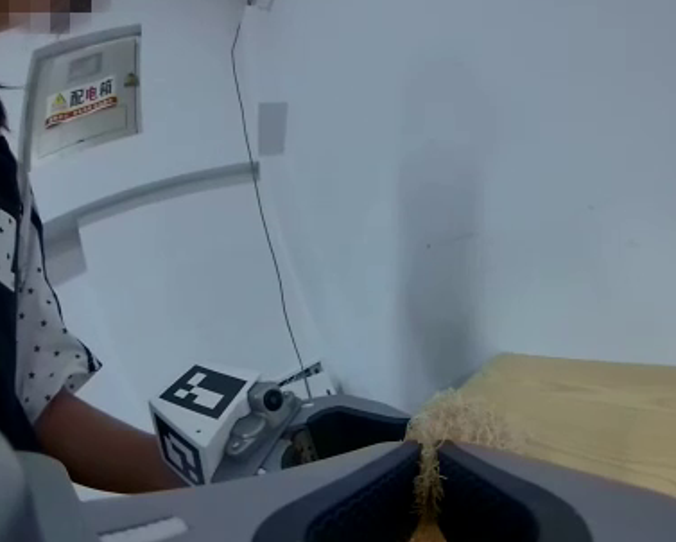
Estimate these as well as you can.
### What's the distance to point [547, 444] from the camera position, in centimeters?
20.7

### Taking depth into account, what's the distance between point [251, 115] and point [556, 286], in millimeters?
1130

